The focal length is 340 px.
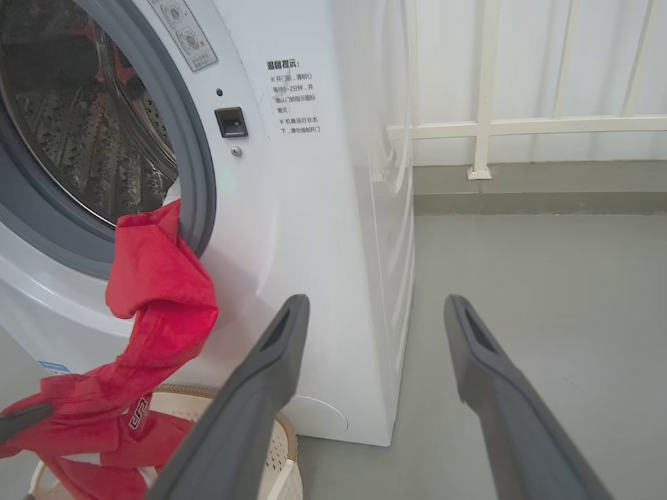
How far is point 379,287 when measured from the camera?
1.171 feet

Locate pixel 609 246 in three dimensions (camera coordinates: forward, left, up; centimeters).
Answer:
(82.5, -72.3, 1.3)

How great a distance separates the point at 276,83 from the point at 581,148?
4.255ft

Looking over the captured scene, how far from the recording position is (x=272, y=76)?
24.1 cm

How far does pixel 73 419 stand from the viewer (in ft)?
0.899

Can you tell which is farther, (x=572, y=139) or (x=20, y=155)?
(x=572, y=139)

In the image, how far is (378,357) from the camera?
1.222 ft

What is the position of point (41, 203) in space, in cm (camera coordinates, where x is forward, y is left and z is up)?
(46.5, 37.4, 5.9)

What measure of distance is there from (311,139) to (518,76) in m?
1.124

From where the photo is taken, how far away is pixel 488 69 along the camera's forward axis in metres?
1.022

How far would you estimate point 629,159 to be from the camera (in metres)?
1.098

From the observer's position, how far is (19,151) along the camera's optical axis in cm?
46.3

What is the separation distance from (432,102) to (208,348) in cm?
110.7

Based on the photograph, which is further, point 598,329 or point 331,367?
point 598,329

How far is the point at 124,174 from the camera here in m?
0.688

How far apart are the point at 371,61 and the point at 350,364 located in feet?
1.005

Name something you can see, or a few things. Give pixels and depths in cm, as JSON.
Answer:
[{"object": "steel drum", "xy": [73, 138], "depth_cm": 63.2}]
